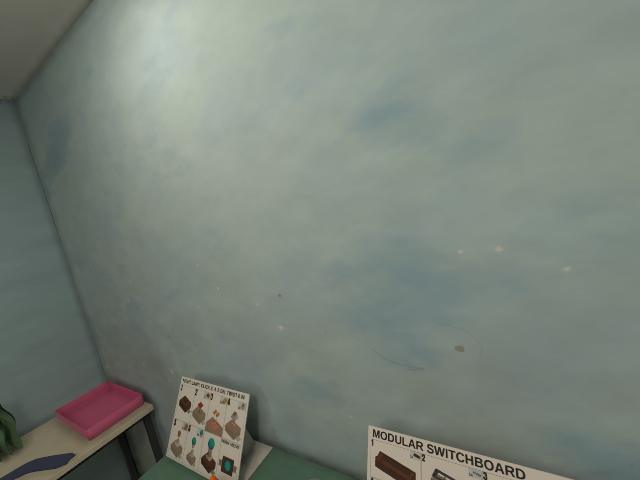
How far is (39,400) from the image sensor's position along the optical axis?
164.6 cm

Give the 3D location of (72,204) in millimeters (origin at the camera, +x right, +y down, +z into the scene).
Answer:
(-1355, -194, 1590)

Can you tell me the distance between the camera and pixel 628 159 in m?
0.477

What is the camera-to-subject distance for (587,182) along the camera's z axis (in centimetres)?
50.8

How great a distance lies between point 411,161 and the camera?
0.649 metres

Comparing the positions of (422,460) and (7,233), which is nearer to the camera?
(422,460)

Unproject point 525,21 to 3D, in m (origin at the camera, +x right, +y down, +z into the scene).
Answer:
(0.355, -0.378, 0.502)

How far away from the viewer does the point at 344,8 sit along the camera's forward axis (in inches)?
25.49

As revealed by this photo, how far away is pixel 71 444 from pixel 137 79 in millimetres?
1717

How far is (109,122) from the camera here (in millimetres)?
1225

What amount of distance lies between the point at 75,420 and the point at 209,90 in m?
1.908

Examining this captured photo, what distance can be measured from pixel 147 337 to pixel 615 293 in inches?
69.58

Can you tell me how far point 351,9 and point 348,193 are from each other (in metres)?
0.403

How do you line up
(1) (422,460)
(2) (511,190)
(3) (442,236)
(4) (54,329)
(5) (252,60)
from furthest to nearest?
(4) (54,329)
(5) (252,60)
(1) (422,460)
(3) (442,236)
(2) (511,190)

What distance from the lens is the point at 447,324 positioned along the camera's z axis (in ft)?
2.265

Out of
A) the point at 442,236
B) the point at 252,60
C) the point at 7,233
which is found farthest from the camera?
the point at 7,233

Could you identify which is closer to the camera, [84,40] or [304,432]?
[304,432]

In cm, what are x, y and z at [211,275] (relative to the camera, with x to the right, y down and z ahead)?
(-41.4, 13.5, 110.8)

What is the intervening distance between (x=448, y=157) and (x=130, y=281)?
1527 millimetres

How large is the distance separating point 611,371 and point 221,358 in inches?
46.56

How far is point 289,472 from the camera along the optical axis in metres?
1.015

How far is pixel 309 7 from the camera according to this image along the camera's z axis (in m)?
0.686

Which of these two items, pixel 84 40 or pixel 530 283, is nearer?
pixel 530 283
